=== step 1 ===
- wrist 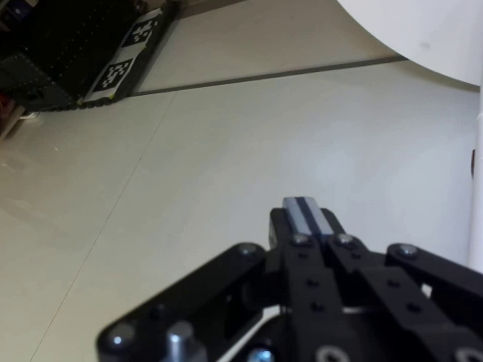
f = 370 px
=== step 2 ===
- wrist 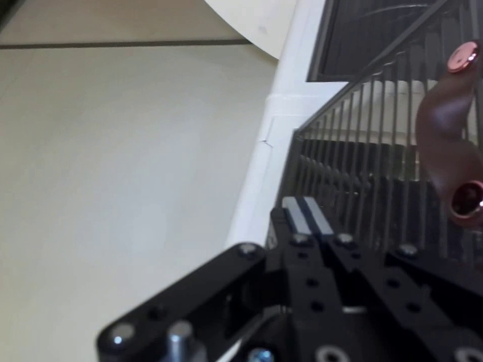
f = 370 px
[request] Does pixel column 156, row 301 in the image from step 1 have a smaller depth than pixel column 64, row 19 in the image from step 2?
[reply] yes
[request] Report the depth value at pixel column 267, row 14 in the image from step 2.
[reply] 622 millimetres
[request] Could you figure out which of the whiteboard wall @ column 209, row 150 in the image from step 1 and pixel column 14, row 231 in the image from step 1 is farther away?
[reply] pixel column 14, row 231 in the image from step 1
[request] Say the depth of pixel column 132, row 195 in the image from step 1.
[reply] 1169 millimetres
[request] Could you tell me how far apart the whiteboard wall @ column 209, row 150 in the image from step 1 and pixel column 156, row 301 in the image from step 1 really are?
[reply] 1004 millimetres
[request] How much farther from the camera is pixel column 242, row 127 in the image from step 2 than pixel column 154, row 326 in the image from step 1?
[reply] 713 millimetres
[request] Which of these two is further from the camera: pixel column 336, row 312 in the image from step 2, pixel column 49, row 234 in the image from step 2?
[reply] pixel column 49, row 234 in the image from step 2
